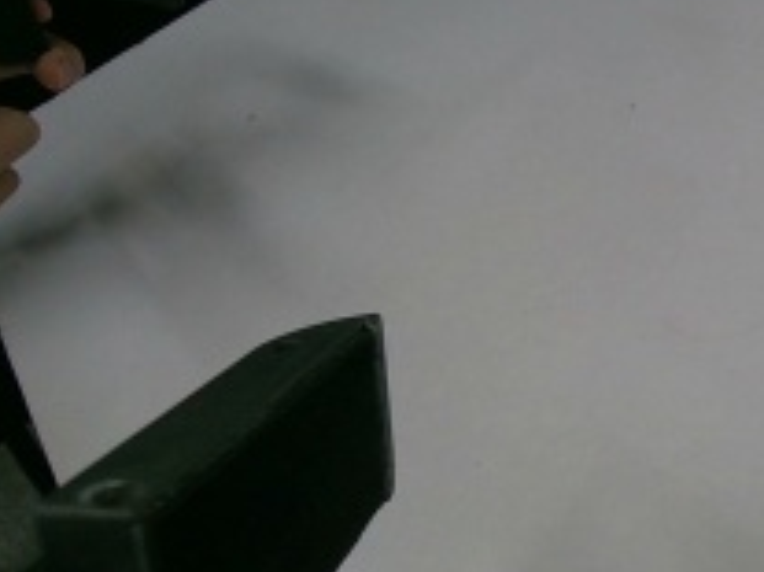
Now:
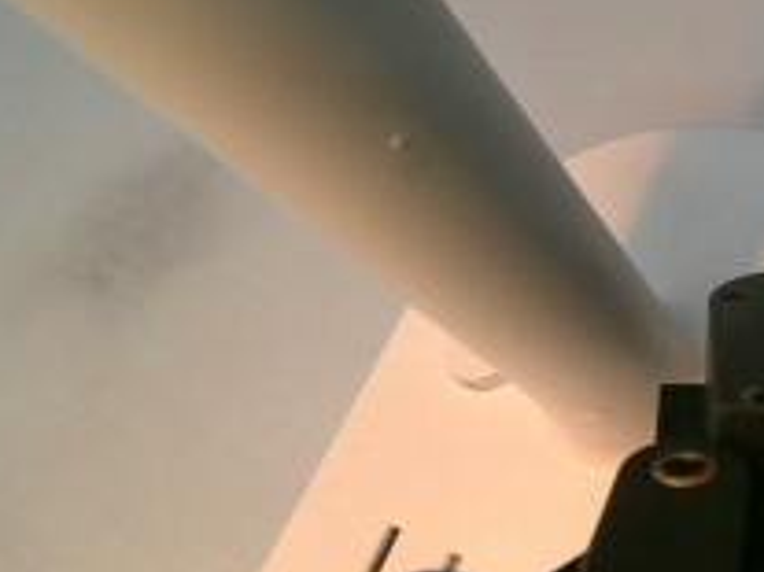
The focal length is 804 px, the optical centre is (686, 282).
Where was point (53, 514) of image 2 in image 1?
out of view
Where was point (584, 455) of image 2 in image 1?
out of view
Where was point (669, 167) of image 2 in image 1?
out of view
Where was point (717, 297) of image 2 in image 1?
out of view
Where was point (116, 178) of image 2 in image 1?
out of view
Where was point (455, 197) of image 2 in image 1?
out of view
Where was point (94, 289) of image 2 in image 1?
out of view
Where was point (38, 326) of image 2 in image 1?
out of view
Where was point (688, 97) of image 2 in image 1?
out of view
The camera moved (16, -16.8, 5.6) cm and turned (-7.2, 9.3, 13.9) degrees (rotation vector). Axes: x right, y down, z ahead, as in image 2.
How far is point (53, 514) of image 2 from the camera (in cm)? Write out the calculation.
Same point in image 1: out of view, so can't triangulate
Depth by eye ≈ 19.0 cm
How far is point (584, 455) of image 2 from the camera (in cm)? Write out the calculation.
Same point in image 1: out of view, so can't triangulate
Depth by eye ≈ 11.8 cm
